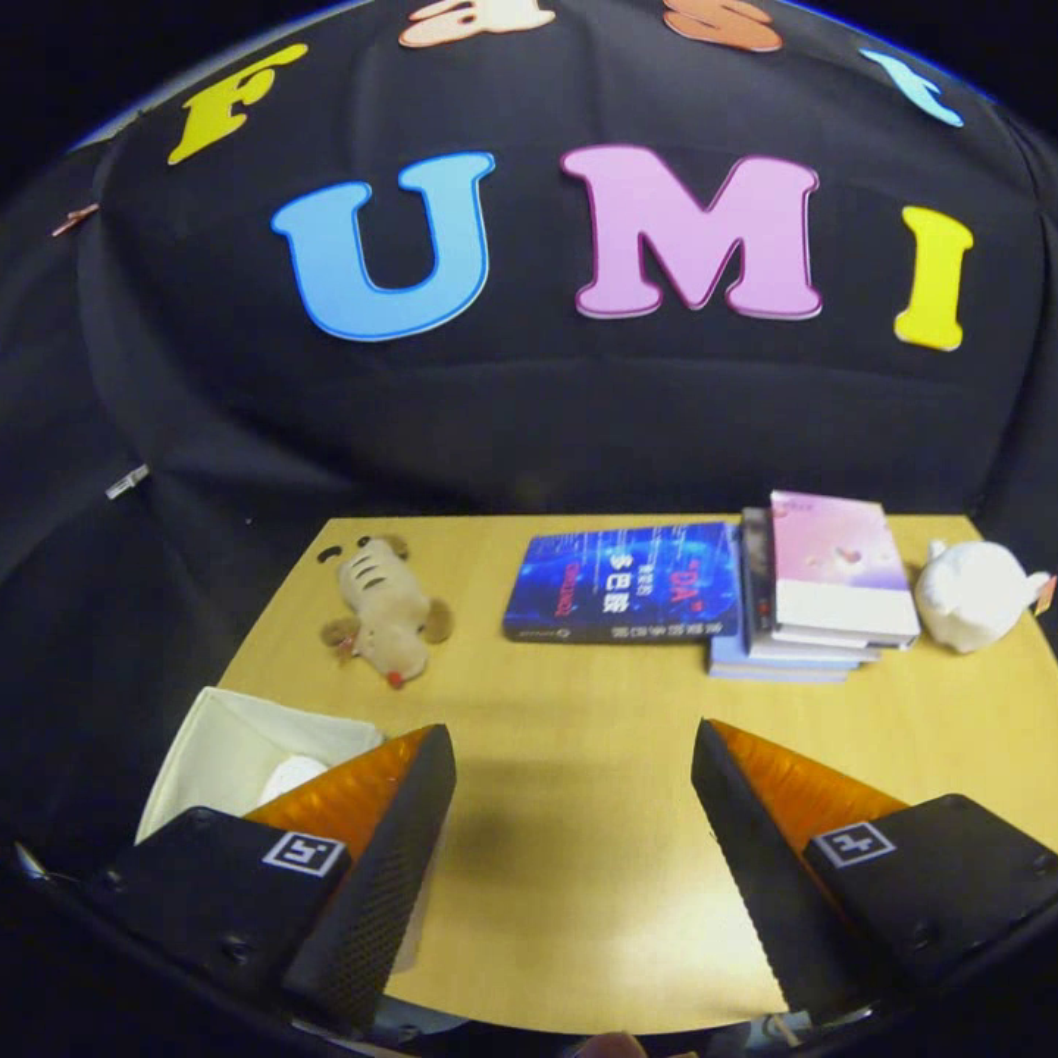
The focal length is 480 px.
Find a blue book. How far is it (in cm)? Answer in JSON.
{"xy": [617, 585], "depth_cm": 57.6}
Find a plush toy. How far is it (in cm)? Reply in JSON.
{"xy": [396, 622], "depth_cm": 56.4}
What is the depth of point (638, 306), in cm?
59.8
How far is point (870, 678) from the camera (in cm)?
46.7
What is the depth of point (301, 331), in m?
0.644
